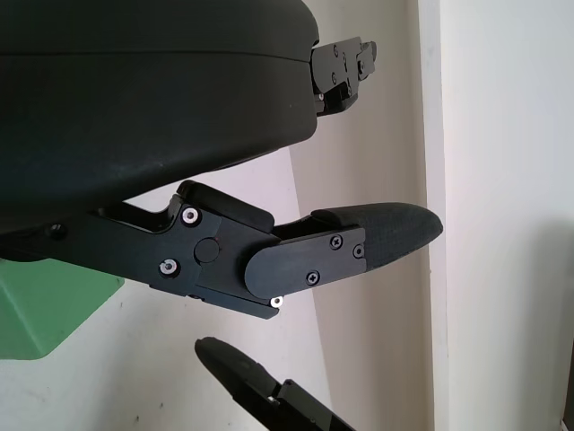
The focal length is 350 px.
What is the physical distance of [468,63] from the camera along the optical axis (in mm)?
393

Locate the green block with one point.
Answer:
(46, 310)

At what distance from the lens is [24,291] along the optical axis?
8.3 cm

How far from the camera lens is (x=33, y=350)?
0.279ft

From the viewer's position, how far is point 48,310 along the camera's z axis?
0.088 metres

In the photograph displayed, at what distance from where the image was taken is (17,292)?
8.1 cm
